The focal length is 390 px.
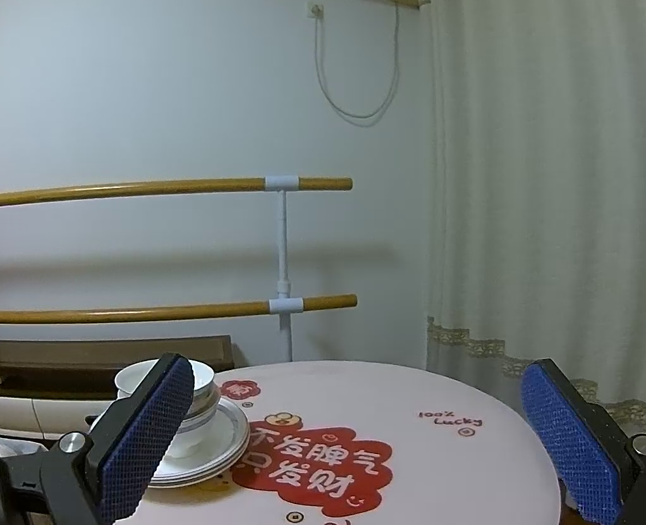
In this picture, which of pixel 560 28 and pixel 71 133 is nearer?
pixel 560 28

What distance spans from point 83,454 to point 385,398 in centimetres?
56.9

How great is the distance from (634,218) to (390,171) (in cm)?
125.7

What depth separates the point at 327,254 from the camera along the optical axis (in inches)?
72.95

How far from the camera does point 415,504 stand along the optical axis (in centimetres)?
35.4

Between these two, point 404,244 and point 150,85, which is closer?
point 150,85

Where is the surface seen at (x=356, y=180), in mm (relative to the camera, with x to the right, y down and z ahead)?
(158, -385, 1831)

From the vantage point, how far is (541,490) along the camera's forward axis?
33.1 centimetres

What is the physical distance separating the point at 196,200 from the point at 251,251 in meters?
0.34

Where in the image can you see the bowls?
(203, 388)

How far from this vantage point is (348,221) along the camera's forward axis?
1855 millimetres

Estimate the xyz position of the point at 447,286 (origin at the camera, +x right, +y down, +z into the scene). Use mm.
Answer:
(527, 104, 1617)

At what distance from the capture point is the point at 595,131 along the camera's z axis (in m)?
0.85

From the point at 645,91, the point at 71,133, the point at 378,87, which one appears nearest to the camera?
the point at 645,91

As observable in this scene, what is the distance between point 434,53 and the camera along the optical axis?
147.5 centimetres

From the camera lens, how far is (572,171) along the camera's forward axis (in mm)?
927

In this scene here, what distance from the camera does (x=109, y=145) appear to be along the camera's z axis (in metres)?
1.50

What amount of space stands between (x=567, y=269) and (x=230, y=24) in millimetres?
1701
